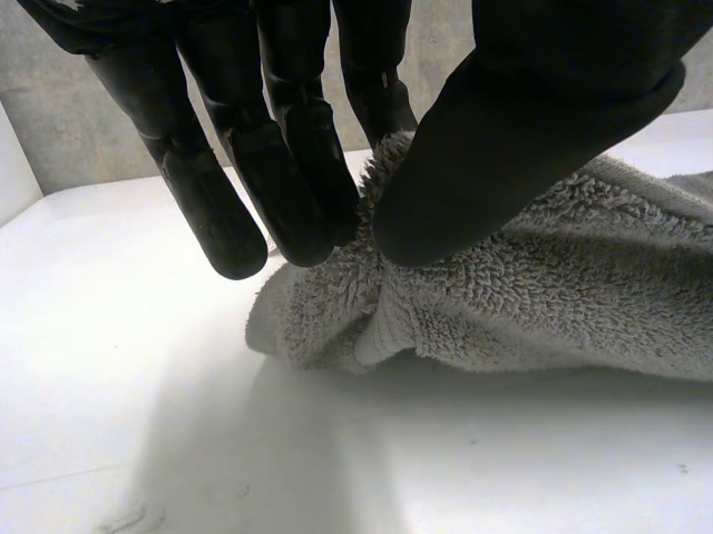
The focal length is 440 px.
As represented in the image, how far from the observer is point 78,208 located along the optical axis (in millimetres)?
540

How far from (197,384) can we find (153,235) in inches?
9.85

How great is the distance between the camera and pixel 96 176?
63.8 cm

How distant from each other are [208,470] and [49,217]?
1.549 ft

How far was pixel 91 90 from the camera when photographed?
58.9 cm

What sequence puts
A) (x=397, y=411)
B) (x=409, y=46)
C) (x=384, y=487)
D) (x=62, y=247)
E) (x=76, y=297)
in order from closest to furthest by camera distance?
(x=384, y=487), (x=397, y=411), (x=76, y=297), (x=62, y=247), (x=409, y=46)

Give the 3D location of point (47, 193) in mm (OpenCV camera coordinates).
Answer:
(-455, -114, 635)

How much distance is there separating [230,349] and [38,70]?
549 mm

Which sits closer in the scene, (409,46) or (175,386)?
(175,386)

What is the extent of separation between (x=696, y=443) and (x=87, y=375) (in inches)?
12.26

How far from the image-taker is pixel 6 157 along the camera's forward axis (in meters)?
0.56

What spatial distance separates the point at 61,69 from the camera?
57.1 cm

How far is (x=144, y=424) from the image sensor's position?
0.715 feet

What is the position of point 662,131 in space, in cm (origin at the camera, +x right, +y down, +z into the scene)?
(46.4, -21.2, 66.0)

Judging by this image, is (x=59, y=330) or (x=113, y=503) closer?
(x=113, y=503)

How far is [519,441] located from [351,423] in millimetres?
77

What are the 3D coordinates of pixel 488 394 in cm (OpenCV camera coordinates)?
(6.6, 6.2, 21.9)

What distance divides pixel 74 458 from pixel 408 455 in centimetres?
15.5

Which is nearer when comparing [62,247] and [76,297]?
[76,297]

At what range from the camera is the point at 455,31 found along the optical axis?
640 mm

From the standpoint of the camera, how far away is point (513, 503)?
6.61 inches

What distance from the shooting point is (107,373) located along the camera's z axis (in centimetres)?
25.5

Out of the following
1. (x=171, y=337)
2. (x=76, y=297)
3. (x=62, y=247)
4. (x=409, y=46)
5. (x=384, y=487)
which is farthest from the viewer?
(x=409, y=46)
